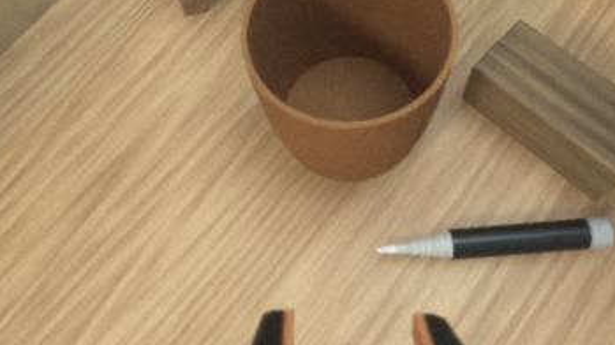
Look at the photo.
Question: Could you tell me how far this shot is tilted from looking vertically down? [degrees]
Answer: Approximately 20°

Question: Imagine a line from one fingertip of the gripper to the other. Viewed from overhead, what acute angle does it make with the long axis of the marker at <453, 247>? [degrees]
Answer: Approximately 5°

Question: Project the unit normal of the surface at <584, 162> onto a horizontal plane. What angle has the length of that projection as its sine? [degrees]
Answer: Approximately 89°

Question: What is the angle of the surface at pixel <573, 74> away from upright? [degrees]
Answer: Approximately 90°

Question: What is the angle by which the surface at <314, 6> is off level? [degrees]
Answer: Approximately 87°

